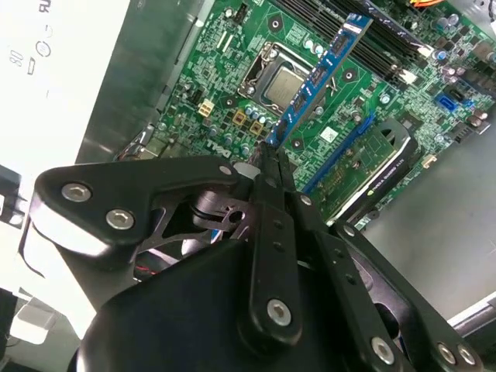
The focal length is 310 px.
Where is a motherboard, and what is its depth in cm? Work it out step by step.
Pixel: (414, 84)
Endpoints: (194, 44), (464, 140)
Size in pixels = √((464 - 194)² + (140 - 44)²) = 287 px
Physical size ≈ 25.2 cm
Depth = focal length × physical size / size in pixels = 310 × 25.2 / 287 = 27.2 cm
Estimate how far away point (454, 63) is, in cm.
24.7
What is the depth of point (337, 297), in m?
0.079
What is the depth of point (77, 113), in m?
0.144
